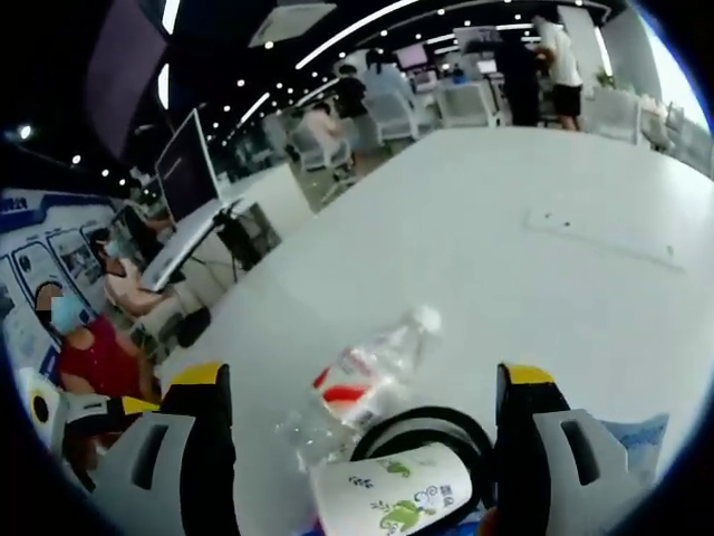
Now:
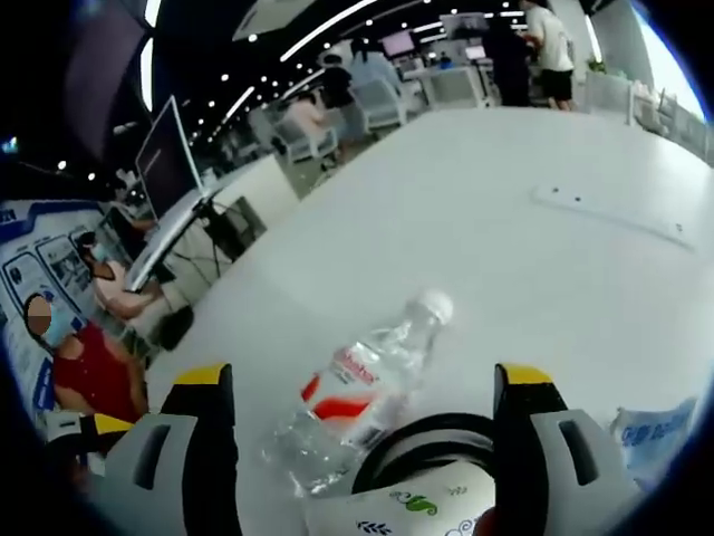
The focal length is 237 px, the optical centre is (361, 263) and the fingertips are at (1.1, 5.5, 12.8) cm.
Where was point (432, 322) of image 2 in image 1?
[421, 330]
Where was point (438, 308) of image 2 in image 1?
[426, 321]
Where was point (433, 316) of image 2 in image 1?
[422, 326]
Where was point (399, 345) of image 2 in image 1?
[392, 349]
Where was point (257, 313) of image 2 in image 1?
[272, 318]
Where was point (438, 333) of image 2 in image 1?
[427, 340]
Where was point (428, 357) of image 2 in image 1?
[418, 361]
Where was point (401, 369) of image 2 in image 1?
[394, 366]
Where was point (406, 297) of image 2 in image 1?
[403, 309]
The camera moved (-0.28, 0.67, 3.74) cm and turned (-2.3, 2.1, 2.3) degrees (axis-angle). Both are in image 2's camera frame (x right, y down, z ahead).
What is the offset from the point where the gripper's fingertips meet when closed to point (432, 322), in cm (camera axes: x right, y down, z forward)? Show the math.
Match in image 1: (421, 330)
Lens distortion: small
With the camera's turn undone = (421, 330) rotated by (2.3, -2.1, -2.3) degrees = (414, 317)
Shift in x = 414 - 432 = -18 px
Pixels from centre = 414 - 361 = 53 px
Depth = (focal length * move right - pixels from centre * move ahead) / shift = (237 * (-0.28) - 53 * 3.74) / (-18) = (-66.36 - 198.22) / (-18) = -264.58 / (-18) = 14.7 cm
Right of the camera: about 4.6 cm
Down from the camera: about 3.8 cm
Offset = (right, down, depth) - fingertips = (4.6, 3.8, 14.7) - (1.1, 5.5, 12.8) = (3.5, -1.7, 1.9) cm
Between the fingers? no
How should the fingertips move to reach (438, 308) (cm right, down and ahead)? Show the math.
Match in image 1: (426, 321)
Lens distortion: small
With the camera's turn undone = (426, 321) rotated by (2.3, -2.1, -2.3) degrees = (418, 308)
Shift in x = 418 - 438 = -20 px
Pixels from centre = 418 - 361 = 57 px
Depth = (focal length * move right - pixels from centre * move ahead) / shift = (237 * (-0.28) - 57 * 3.74) / (-20) = (-66.36 - 213.18) / (-20) = -279.54 / (-20) = 14.0 cm
Right of the camera: about 4.8 cm
Down from the camera: about 2.8 cm
Offset = (right, down, depth) - fingertips = (4.8, 2.8, 14.0) - (1.1, 5.5, 12.8) = (3.7, -2.7, 1.2) cm
Between the fingers? no
